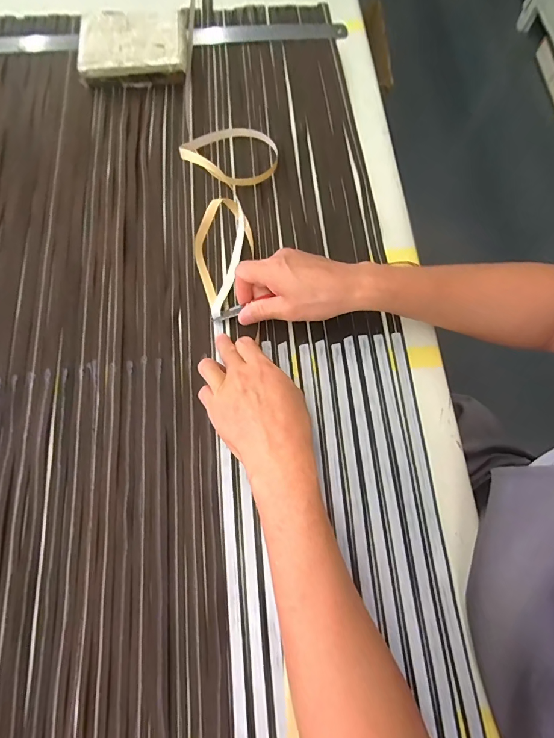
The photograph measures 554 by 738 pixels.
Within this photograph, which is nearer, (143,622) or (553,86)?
(143,622)

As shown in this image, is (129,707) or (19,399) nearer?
(129,707)

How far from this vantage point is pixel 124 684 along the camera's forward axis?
0.296 meters

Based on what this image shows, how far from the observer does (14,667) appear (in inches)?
11.72

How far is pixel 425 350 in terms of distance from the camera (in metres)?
0.386

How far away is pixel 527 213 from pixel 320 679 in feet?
6.623

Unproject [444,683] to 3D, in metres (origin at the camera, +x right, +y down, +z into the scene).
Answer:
(0.137, 0.258, 0.296)

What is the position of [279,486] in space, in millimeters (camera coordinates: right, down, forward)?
(2, 84, 259)

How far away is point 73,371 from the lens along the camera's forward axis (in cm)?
37.9

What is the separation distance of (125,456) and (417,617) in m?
0.302

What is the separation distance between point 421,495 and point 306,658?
174 millimetres

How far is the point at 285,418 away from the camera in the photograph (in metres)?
0.280

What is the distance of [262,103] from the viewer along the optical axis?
0.489 meters

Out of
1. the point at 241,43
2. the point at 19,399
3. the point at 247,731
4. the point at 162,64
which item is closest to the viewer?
the point at 247,731

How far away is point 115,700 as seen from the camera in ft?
0.961

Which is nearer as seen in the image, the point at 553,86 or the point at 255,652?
the point at 255,652

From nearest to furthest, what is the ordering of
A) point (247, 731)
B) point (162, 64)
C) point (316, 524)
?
point (316, 524) → point (247, 731) → point (162, 64)

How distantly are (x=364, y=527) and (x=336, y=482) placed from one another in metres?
0.046

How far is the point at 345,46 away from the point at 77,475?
67.0 cm

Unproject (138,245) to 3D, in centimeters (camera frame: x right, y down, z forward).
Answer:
(-16.4, -14.6, 42.7)

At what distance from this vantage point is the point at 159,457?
1.161 feet

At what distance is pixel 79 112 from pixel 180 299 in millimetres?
323

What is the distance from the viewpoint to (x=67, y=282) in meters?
0.412
